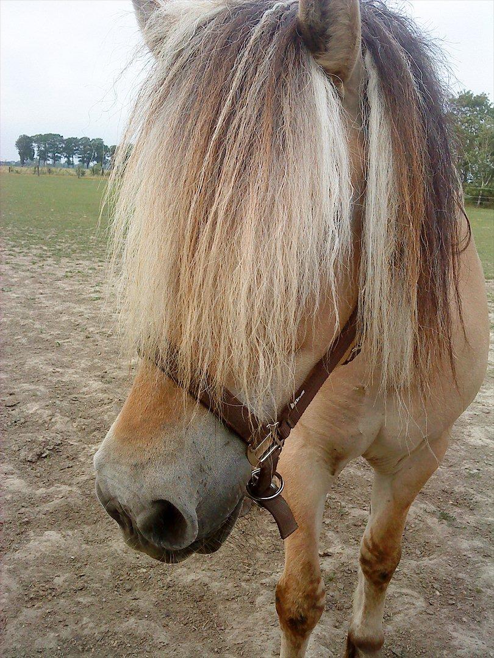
<question>What's the physical length of the metal buckle on halter near x=263, y=451? Roughly is fine.</question>
<answer>5 cm.</answer>
<question>I'd like to know the width of the metal ring on halter near x=265, y=496. Roughly is fine.</question>
<answer>5 cm.</answer>
